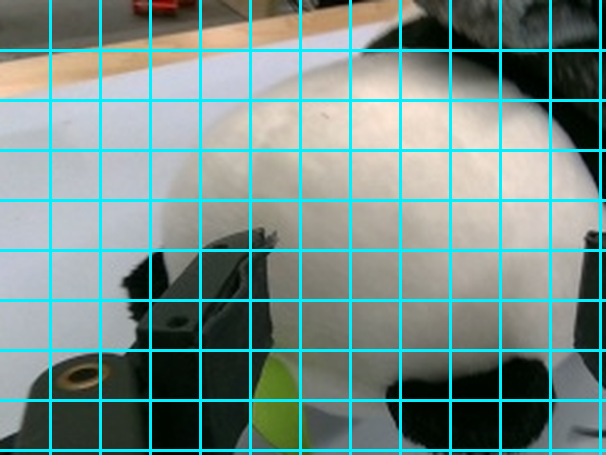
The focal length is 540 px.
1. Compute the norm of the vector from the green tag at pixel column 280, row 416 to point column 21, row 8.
~194.4 cm
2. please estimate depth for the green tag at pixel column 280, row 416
~15.3 cm
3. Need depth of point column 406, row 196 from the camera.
~12.8 cm
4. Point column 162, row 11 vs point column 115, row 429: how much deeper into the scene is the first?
~182.6 cm
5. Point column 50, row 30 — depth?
~169.3 cm
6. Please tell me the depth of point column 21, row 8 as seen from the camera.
~175.9 cm
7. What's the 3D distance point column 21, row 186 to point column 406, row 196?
~21.2 cm
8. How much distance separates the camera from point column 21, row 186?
~27.2 cm
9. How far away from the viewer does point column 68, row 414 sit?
~7.0 cm
